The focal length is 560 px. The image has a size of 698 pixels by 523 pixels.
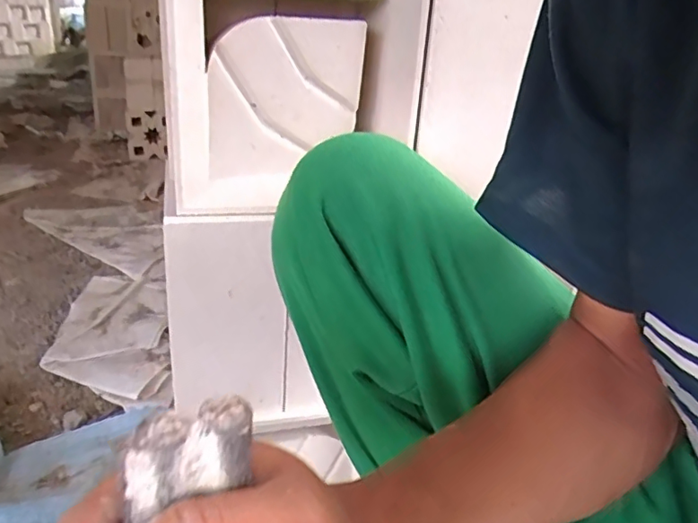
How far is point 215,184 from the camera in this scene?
1.492 feet

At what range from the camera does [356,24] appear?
440 mm

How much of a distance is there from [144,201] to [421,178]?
1429mm

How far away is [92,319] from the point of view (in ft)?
3.442

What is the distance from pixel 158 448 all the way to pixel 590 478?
0.229 metres

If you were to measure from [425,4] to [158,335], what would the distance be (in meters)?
0.769

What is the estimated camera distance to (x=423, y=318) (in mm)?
356

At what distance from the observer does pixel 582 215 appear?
0.297m

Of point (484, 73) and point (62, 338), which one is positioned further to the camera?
point (62, 338)

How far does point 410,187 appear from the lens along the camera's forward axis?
1.191ft

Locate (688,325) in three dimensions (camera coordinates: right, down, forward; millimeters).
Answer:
(141, 26, 237)

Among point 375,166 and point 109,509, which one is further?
point 375,166

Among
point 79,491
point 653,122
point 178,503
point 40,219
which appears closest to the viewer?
point 178,503

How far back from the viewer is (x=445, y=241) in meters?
0.363

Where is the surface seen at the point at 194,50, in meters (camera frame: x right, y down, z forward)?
(-0.120, -0.163, 0.421)

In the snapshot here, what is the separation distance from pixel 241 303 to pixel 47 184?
1.552 m

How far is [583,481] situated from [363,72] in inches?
13.39

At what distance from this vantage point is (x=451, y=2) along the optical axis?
1.429 ft

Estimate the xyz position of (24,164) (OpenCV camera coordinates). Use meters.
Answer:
(-1.112, -0.333, 1.860)

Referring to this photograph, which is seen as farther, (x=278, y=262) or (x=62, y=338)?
(x=62, y=338)

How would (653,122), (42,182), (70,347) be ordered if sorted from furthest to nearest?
1. (42,182)
2. (70,347)
3. (653,122)

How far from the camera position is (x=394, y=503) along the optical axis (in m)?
0.223

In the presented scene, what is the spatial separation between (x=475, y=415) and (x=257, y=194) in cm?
26.6
